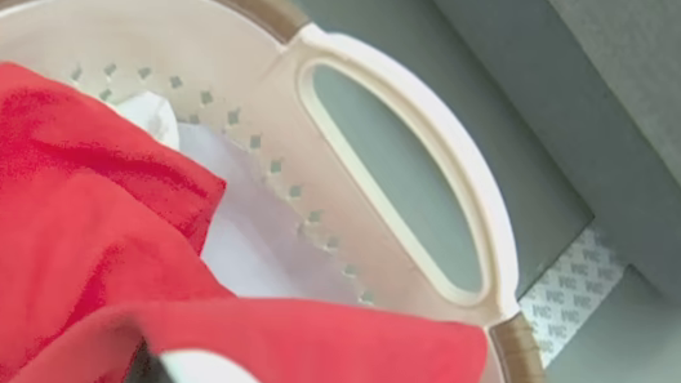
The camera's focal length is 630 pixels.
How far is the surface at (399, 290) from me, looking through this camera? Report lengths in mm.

236 mm

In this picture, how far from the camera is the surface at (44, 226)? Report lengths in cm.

19 cm

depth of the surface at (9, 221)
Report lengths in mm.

188 mm

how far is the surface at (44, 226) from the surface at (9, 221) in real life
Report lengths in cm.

1 cm

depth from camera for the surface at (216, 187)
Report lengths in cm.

24 cm

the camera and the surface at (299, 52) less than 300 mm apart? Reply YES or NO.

YES

